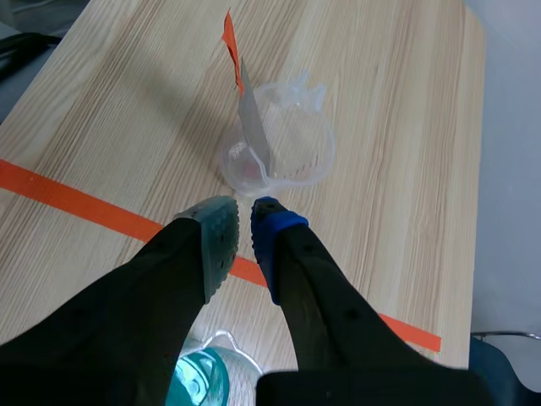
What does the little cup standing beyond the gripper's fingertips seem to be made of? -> It looks like it's made of clear or translucent plastic.
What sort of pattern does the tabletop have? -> It has a pale wood-grain pattern of fine streaks running along its length.
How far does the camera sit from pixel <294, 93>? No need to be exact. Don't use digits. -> Four hundred six millimetres.
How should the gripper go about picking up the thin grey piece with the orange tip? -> It should pinch it gently near the upper end and lift it straight up, so the light cup around it doesn't tip over.
